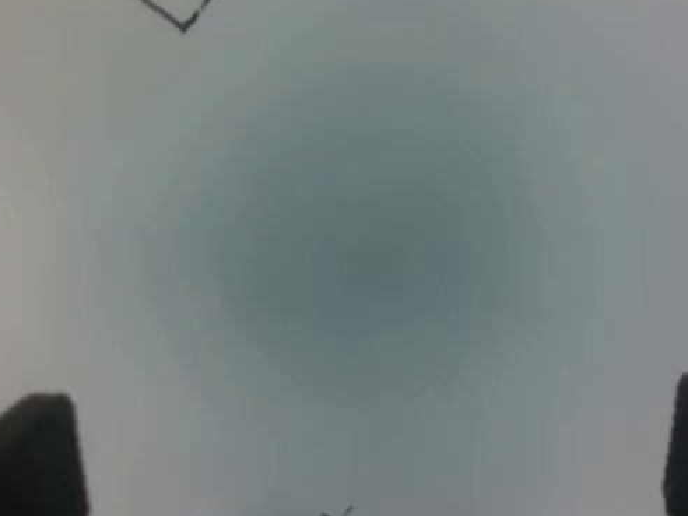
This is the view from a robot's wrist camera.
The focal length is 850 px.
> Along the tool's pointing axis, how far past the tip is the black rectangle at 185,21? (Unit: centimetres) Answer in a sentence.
Projected onto the approach axis, the distance from the fingertips to the black rectangle at 185,21 comes to 28.0 centimetres.
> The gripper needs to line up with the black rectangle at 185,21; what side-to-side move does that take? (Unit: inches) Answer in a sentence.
The horizontal offset in the image from the tool tip to the black rectangle at 185,21 is 2.4 inches to the left.
